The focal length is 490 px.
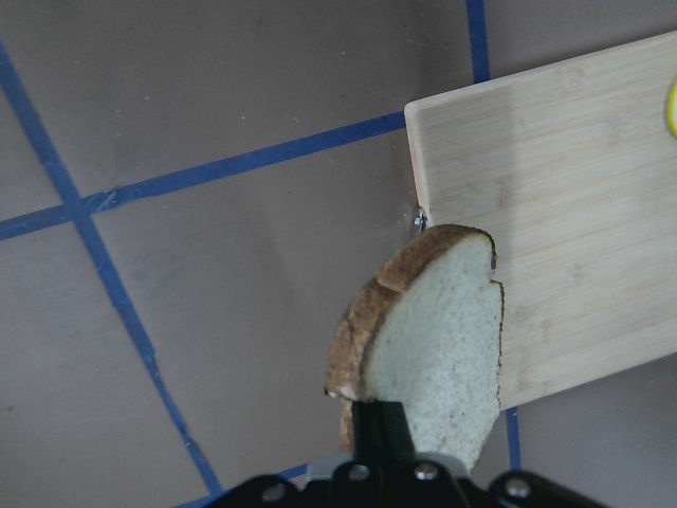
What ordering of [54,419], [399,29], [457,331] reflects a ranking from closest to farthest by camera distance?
[457,331]
[399,29]
[54,419]

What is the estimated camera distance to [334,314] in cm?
32.2

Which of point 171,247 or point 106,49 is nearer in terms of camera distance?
point 106,49

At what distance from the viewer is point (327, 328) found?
12.83 inches

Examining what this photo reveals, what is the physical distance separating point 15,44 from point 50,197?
74mm

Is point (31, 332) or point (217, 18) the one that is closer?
point (217, 18)

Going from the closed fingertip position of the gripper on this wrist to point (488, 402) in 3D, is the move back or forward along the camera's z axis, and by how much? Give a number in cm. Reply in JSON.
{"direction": "forward", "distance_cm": 4.0}

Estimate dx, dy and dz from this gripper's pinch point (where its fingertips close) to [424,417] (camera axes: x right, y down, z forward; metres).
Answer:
(0.016, -0.003, 0.004)

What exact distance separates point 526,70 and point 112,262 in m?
0.259

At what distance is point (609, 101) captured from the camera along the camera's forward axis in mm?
284

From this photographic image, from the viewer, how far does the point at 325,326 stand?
325 mm

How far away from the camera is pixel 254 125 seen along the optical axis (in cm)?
26.4

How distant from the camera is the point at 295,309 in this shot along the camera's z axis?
315 millimetres

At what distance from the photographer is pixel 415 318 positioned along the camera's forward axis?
0.158m

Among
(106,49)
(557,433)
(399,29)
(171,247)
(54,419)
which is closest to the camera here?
(106,49)

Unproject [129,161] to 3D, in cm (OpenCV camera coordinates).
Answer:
(-11.1, -4.9, 25.9)

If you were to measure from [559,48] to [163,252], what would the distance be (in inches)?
10.01

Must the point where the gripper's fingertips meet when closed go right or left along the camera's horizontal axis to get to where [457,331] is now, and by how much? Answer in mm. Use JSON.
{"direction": "right", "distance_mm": 30}

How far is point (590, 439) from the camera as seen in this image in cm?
42.4

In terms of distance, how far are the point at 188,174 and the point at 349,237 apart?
0.100m

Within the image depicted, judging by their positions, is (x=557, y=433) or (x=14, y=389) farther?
(x=557, y=433)

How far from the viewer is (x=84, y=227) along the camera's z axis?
268mm

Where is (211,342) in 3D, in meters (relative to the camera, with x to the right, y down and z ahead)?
(-0.082, 0.056, 0.313)

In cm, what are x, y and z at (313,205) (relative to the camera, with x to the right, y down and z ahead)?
(-1.6, -2.8, 28.9)

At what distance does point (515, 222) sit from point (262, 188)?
15.5 centimetres

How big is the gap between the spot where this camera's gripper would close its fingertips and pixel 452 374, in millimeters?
36

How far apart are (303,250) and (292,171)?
0.049m
